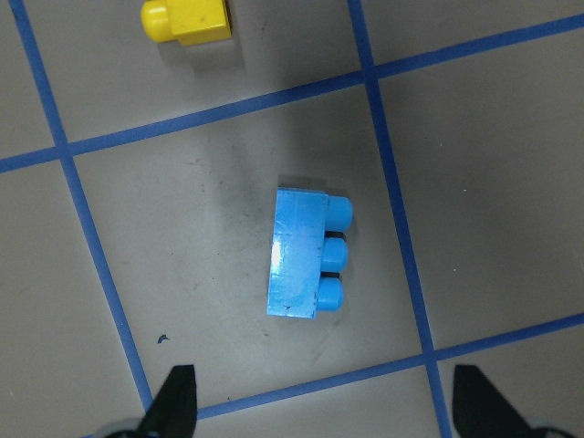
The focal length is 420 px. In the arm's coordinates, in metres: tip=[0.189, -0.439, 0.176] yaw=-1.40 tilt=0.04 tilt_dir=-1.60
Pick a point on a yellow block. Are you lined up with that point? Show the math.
Yellow block: at (192, 22)
Spot straight below the gripper: (304, 273)
Gap right in the image ≈ -0.071 m
Gap up in the image ≈ 0.176 m
Image right, in the arm's axes = (cos(yaw), sin(yaw)) = (cos(-1.40), sin(-1.40)) = (0.170, -0.985)
Image up, in the arm's axes = (-sin(yaw), cos(yaw)) = (0.985, 0.170)
Move = gap right × image right + gap up × image up = -0.071 × (0.170, -0.985) + 0.176 × (0.985, 0.170) = (0.161, 0.100) m
New position = tip + move = (0.189, -0.439) + (0.161, 0.100) = (0.350, -0.339) m
Length of the move = √(0.161² + 0.100²) = 0.190 m
Lined up (within 0.02 m)? 0.190 ≥ 0.02, so no
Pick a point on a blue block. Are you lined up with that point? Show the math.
Blue block: at (307, 213)
Spot straight below the gripper: (304, 273)
Gap right in the image ≈ 0.003 m
Gap up in the image ≈ 0.044 m
Image right, in the arm's axes = (cos(yaw), sin(yaw)) = (cos(-1.40), sin(-1.40)) = (0.170, -0.985)
Image up, in the arm's axes = (-sin(yaw), cos(yaw)) = (0.985, 0.170)
Move = gap right × image right + gap up × image up = 0.003 × (0.170, -0.985) + 0.044 × (0.985, 0.170) = (0.044, 0.005) m
New position = tip + move = (0.189, -0.439) + (0.044, 0.005) = (0.233, -0.434) m
Length of the move = √(0.044² + 0.005²) = 0.044 m
Lined up (within 0.02 m)? 0.044 ≥ 0.02, so no
